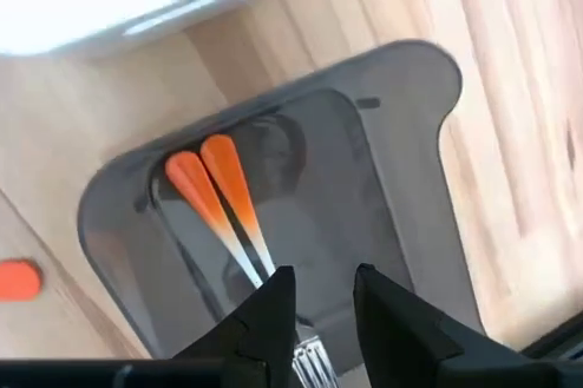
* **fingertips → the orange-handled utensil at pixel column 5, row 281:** 6.9 inches
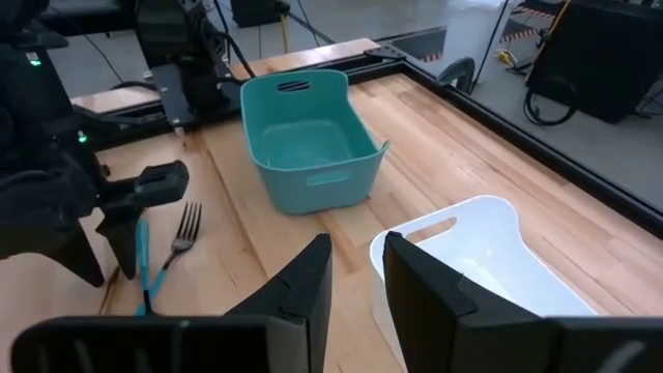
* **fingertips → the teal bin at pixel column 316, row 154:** 14.1 inches
